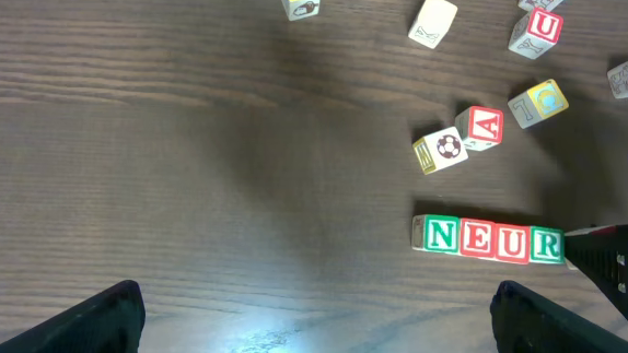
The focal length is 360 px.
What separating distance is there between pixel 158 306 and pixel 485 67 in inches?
14.63

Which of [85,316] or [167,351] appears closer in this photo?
[85,316]

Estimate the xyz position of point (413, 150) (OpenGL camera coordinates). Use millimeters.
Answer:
(92, 24, -329)

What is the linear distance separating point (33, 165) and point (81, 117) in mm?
57

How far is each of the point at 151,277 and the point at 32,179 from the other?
0.134 meters

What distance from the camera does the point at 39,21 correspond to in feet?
1.069

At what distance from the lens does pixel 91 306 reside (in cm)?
7.9

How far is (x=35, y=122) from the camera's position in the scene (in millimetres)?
310

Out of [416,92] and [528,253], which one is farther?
[416,92]

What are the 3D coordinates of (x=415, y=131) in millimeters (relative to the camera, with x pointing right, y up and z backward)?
(95, 42, -332)

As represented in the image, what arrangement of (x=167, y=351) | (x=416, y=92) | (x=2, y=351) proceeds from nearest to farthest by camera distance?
1. (x=2, y=351)
2. (x=167, y=351)
3. (x=416, y=92)

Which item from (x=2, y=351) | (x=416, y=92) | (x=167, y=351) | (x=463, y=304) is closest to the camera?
(x=2, y=351)

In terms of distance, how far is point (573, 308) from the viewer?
31.5cm

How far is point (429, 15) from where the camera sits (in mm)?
320

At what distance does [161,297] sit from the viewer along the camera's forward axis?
29.3cm

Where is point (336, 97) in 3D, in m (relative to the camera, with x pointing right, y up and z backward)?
(0.021, 0.074, -0.332)

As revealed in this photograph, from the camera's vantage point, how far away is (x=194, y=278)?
297 mm

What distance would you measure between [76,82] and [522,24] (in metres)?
0.420

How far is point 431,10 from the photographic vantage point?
1.051 feet

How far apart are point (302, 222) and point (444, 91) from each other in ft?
0.608

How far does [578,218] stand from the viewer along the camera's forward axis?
329 millimetres

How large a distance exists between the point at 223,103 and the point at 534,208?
303mm
